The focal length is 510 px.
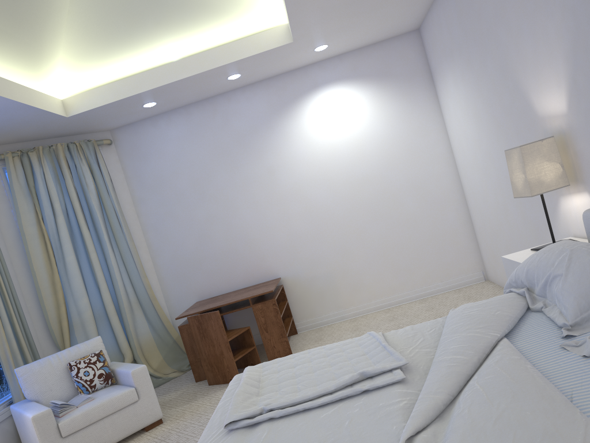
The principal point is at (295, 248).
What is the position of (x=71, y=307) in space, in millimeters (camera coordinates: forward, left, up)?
(4621, 2027, -527)

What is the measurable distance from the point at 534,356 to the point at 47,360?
10.9ft

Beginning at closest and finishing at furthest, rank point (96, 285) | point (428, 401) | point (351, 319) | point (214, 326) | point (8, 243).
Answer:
point (428, 401)
point (214, 326)
point (8, 243)
point (96, 285)
point (351, 319)

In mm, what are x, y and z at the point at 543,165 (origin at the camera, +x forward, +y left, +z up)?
(2651, -1292, 431)

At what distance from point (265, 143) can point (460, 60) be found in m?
1.95

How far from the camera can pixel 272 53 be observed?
4258 mm

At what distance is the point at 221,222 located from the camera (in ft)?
16.8

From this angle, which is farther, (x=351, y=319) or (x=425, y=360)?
(x=351, y=319)

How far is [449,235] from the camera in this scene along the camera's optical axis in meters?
5.00

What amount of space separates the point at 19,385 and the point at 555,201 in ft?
13.1

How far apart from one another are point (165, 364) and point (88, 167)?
2031mm

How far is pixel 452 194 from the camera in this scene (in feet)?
16.3

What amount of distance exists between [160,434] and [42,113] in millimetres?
2616

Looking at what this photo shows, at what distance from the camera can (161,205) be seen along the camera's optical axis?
5.15m

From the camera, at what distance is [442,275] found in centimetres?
504

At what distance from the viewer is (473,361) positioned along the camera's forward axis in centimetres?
169

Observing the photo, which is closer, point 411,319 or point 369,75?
point 411,319

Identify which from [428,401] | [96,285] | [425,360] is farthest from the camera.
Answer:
[96,285]

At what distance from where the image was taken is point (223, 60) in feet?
13.7

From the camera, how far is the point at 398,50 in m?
4.86

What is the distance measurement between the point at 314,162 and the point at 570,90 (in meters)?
2.78

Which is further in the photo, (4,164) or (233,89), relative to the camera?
(233,89)

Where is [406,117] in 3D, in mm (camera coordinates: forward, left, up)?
(4919, -1075, 1261)
